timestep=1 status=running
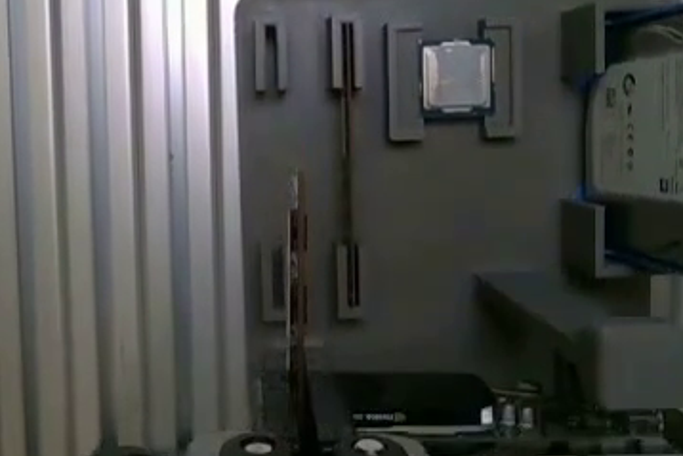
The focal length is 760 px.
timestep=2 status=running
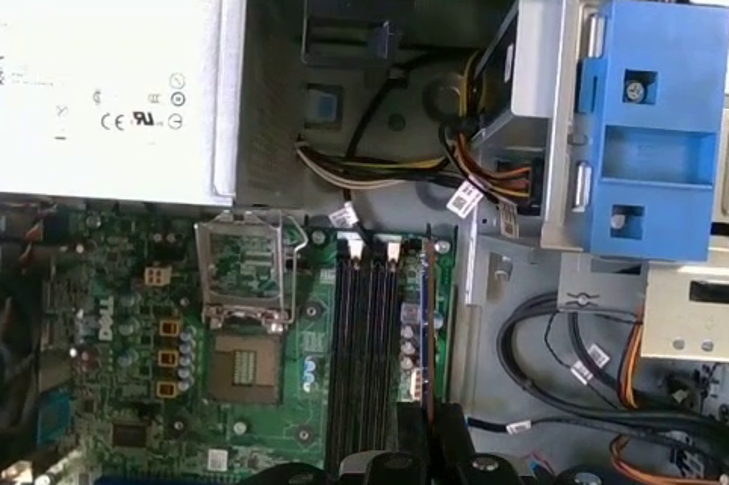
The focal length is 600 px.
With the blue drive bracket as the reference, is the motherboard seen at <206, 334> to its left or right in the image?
left
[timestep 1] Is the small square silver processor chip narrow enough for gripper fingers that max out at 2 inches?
yep
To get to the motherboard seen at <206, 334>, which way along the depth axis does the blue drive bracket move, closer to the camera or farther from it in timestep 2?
farther
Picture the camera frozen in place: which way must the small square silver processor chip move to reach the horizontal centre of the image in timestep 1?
left
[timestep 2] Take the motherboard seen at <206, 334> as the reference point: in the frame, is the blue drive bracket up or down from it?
up
